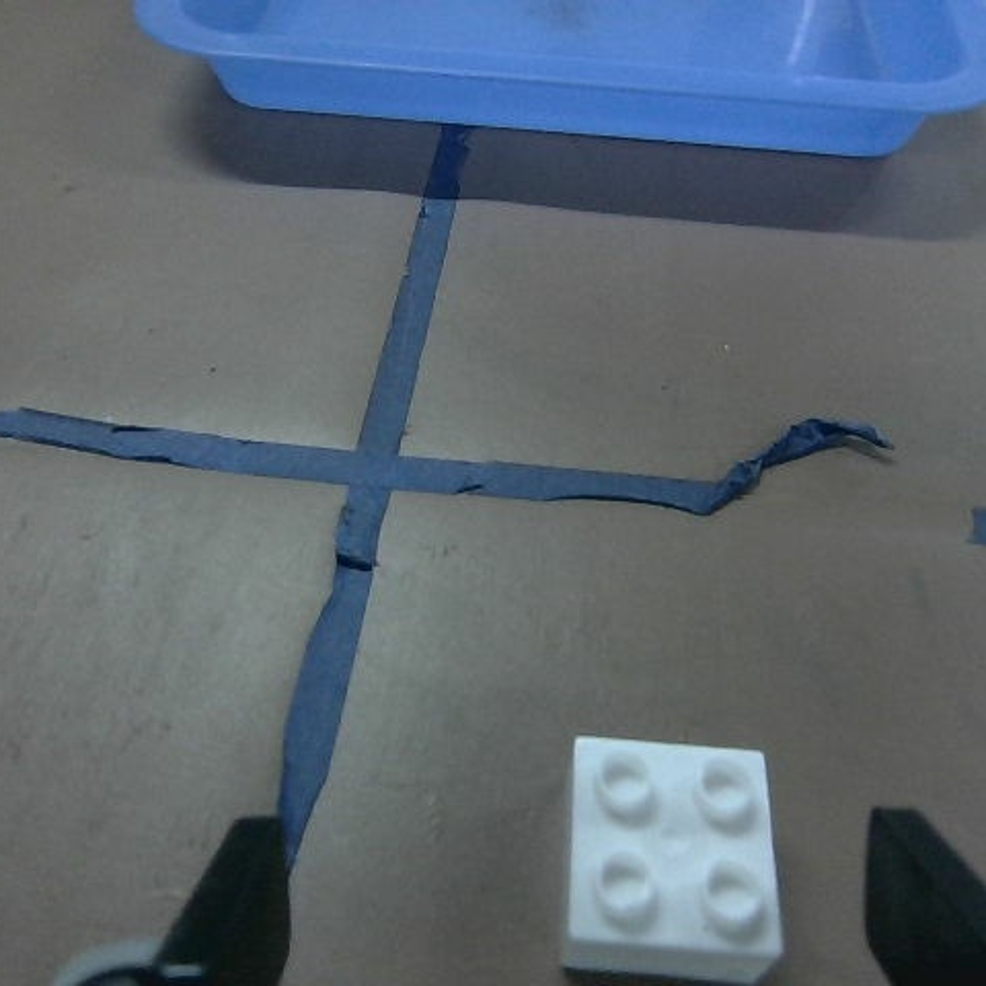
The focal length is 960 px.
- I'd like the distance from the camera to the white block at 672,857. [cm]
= 14.8
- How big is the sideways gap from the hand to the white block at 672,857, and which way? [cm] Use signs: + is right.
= 1.5
